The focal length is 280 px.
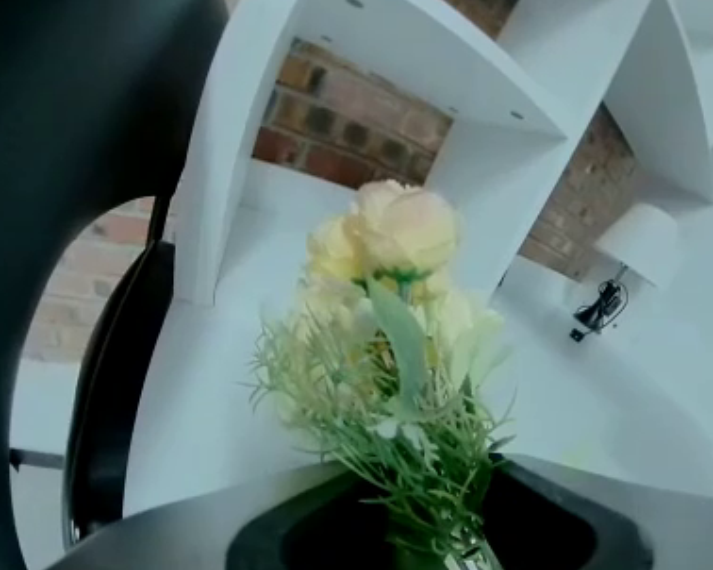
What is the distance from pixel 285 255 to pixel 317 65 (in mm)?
308

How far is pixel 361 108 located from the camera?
43.5 cm

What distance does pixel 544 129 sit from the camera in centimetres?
23.2

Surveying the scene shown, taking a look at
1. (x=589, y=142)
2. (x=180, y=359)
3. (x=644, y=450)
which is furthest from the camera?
(x=589, y=142)

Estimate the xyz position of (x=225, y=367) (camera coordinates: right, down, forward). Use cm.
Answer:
(-8.0, 4.7, 16.8)

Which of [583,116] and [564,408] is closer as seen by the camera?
[583,116]

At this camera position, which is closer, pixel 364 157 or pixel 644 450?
pixel 644 450

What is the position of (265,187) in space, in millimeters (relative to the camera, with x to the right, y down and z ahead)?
(-125, -130, 389)

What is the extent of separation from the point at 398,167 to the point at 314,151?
0.490 ft

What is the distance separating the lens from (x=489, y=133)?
1.045 ft

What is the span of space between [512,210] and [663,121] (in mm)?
507

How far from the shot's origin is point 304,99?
410mm

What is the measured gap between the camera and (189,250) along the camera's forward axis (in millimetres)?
190

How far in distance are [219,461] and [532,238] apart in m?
0.793

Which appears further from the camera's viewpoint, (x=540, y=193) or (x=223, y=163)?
(x=540, y=193)

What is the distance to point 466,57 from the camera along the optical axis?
18.3 cm

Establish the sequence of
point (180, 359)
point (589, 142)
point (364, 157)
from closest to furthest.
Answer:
point (180, 359) < point (364, 157) < point (589, 142)

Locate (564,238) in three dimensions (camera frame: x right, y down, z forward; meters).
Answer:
(0.606, -0.156, 0.701)

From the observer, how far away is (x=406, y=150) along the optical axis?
0.486 meters

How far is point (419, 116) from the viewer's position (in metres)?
0.460

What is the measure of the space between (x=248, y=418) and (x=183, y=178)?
14.4 centimetres

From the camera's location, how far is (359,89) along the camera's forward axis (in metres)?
0.420

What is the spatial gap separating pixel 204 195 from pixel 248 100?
61 mm
